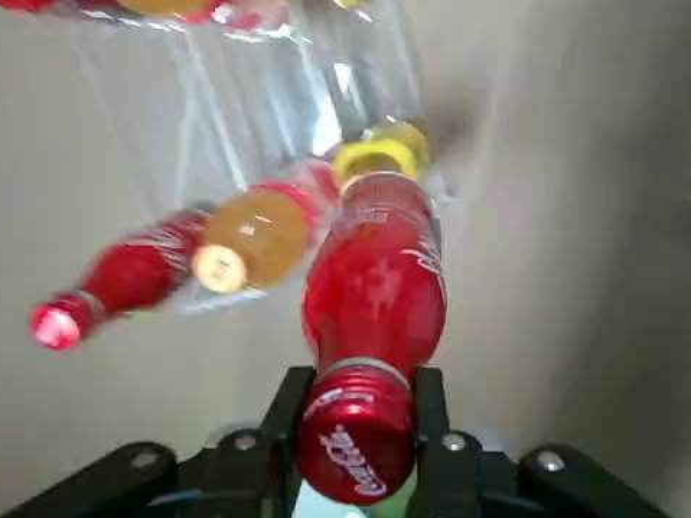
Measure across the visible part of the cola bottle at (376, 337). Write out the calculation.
True size ≈ 4.3 cm
Opposite edges: (305, 335), (439, 339)
Size in the image = √((439 − 305)² + (339 − 335)²) = 134 px
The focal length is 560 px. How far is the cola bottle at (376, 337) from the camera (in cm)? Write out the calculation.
Depth = focal length × true size ÷ size in the image = 560 × 4.3 ÷ 134 = 18.0 cm
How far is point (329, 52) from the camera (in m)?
0.569
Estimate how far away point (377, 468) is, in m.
0.125
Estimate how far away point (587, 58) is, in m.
0.544
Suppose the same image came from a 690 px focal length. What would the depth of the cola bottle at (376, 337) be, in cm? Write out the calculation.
Depth = focal length × true size ÷ size in the image = 690 × 4.3 ÷ 134 = 22.1 cm
